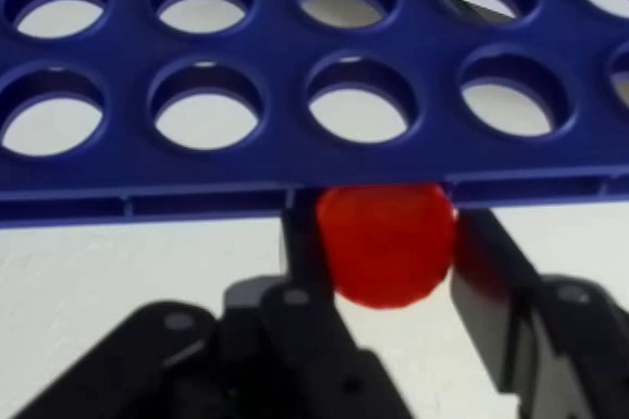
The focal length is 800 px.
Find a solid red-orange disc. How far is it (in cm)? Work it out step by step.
Pixel: (386, 224)
Edge pixels: (384, 186), (388, 307)
Size in the image = sqrt((388 - 384)^2 + (307 - 186)^2) = 121 px
True size: about 2.4 cm
Distance = focal length * true size / size in the image = 800 * 2.4 / 121 = 15.9 cm
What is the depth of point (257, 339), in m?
0.123
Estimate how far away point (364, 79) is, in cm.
18.1
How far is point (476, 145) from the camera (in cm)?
16.5
